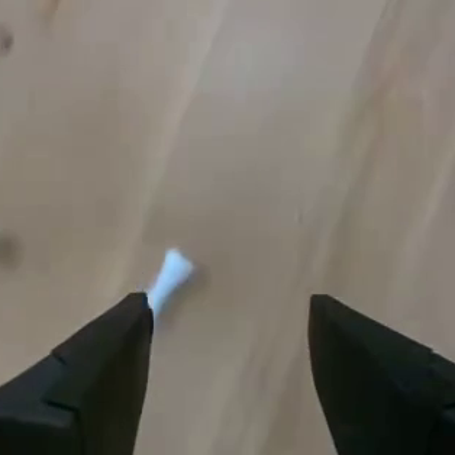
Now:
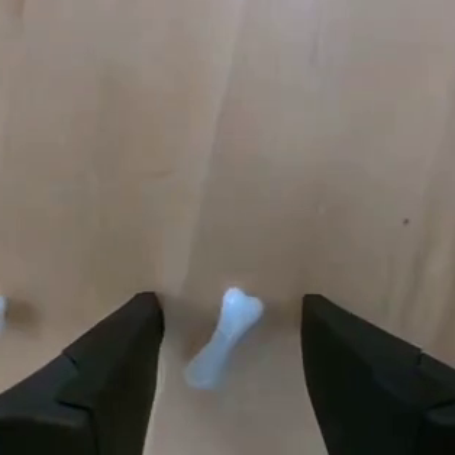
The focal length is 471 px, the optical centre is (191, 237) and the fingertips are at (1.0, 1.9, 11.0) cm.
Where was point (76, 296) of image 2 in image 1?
[50, 240]
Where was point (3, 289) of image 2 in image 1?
out of view
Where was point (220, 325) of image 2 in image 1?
[162, 278]
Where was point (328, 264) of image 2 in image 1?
[241, 242]
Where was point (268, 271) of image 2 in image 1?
[198, 239]
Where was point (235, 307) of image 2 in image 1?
[173, 266]
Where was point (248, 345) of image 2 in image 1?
[181, 297]
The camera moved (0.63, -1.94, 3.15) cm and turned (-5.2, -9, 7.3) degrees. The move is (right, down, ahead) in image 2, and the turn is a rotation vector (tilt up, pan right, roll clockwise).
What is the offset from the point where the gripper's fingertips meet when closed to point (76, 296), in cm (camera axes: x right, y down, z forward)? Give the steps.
In image 1: (50, 240)
Lens distortion: small
Without the rotation = (50, 240) rotated by (5.2, 9, -7.3) degrees = (126, 211)
Parallax in y = 211 - 296 = -85 px
Pixels from centre = 211 - 237 = -26 px
Depth = (focal length * move down - pixels from centre * move ahead) / parallax = (471 * (-1.94) - (-26) * 3.15) / (-85) = (-913.74 - (-81.9)) / (-85) = -831.84 / (-85) = 9.8 cm
Right of the camera = (x - centre x) * depth / focal length = (76 - 191) * 9.8 / 471 = -2.4 cm
Down from the camera = (y - centre y) * depth / focal length = (296 - 237) * 9.8 / 471 = 1.2 cm
From the fingertips = (right, down, depth) - fingertips = (-2.4, 1.2, 9.8) - (1.0, 1.9, 11.0) = (-3.4, -0.7, -1.2) cm
If I closed now, would that point be between the fingertips? maybe
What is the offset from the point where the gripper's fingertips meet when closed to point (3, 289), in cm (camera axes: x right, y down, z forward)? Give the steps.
In image 1: out of view, so can't triangulate
Estimated depth ≈ 9.5 cm
Right of the camera = (x - centre x) * depth / focal length = (3 - 191) * 9.5 / 471 = -3.8 cm
Down from the camera = (y - centre y) * depth / focal length = (289 - 237) * 9.5 / 471 = 1.0 cm
From the fingertips = (right, down, depth) - fingertips = (-3.8, 1.0, 9.5) - (1.0, 1.9, 11.0) = (-4.8, -0.9, -1.5) cm
If I closed now, would that point be between the fingertips? maybe
